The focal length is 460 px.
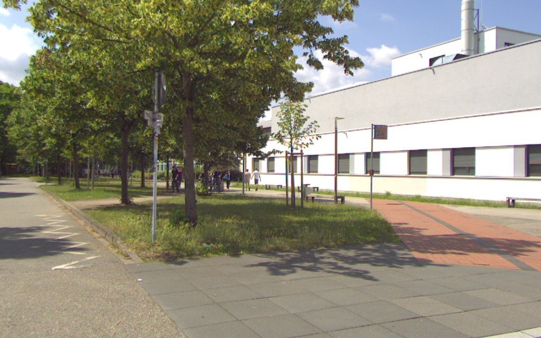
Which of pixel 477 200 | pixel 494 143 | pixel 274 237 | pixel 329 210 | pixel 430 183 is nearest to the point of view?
pixel 274 237

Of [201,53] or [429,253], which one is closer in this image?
[429,253]

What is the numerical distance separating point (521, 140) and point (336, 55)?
17643 millimetres

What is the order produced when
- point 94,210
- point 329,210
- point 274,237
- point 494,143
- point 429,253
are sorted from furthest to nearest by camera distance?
point 494,143, point 329,210, point 94,210, point 274,237, point 429,253

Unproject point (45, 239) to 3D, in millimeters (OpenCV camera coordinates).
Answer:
(-4275, 1286, 8279)

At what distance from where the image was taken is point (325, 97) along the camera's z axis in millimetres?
41057

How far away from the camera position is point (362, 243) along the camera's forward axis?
27.5 feet

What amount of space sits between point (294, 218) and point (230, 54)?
4496 millimetres

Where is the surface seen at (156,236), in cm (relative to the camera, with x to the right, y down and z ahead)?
(-204, 117, 801)

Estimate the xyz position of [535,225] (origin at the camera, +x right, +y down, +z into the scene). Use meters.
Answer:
(6.48, 1.34, 12.17)

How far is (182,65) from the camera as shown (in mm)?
7981

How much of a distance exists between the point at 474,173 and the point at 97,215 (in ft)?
69.8

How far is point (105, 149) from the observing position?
95.2 feet

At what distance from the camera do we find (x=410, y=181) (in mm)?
29700

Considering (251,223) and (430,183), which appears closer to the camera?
(251,223)

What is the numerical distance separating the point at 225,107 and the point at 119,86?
2342 millimetres

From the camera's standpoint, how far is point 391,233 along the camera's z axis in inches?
383

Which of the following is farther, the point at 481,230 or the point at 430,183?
the point at 430,183

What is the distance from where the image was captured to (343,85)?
127 ft

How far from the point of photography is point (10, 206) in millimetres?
15042

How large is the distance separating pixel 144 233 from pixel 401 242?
15.0 ft

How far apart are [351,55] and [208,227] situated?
4602 millimetres

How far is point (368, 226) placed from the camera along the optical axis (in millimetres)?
10788
